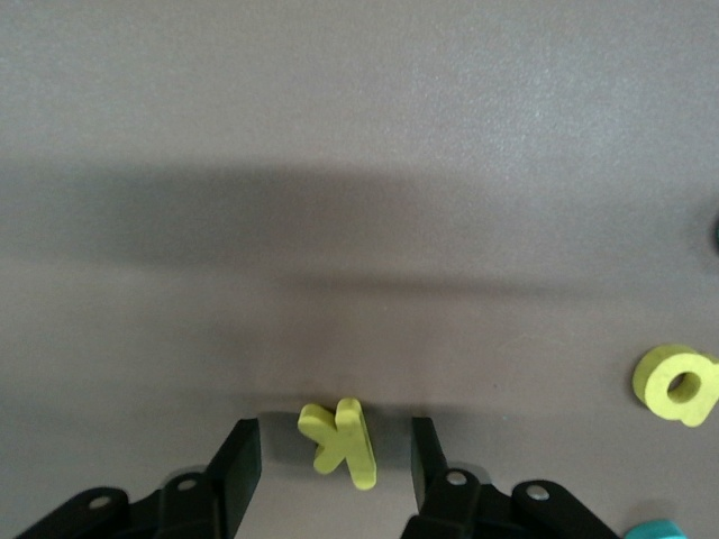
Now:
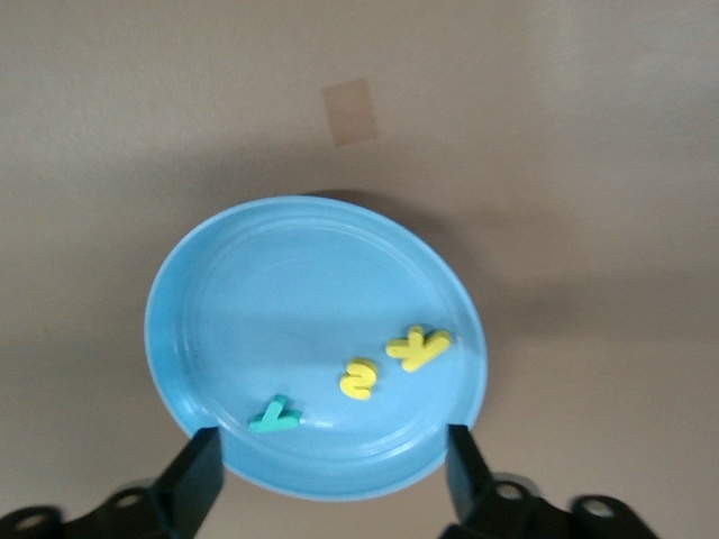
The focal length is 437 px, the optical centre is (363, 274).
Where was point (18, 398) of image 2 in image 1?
out of view
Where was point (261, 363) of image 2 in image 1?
out of view
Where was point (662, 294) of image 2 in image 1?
[8, 144]
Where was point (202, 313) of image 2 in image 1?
out of view
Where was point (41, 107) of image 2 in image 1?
out of view
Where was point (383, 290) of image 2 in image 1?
out of view
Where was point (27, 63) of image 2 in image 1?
out of view
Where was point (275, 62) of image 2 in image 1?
out of view
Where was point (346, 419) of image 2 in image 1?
out of view
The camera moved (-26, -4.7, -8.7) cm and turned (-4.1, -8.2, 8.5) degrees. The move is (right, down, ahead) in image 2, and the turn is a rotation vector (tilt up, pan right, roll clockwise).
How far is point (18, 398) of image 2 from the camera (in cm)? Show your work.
Match in image 1: out of view, so can't triangulate
Depth ≈ 32.0 cm
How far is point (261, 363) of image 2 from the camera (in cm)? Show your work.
Match in image 1: out of view, so can't triangulate
Depth ≈ 27.5 cm
